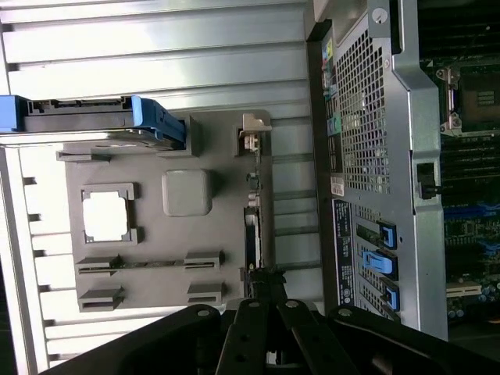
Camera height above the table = 12.8 inches
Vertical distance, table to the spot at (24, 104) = 6.1 inches
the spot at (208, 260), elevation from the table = 0.9 inches
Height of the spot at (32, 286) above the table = 0.0 inches
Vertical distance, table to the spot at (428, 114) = 6.2 inches
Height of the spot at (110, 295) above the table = 0.9 inches
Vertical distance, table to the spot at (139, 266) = 0.8 inches
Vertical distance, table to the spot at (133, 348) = 9.8 inches
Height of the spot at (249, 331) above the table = 9.5 inches
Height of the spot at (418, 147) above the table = 6.2 inches
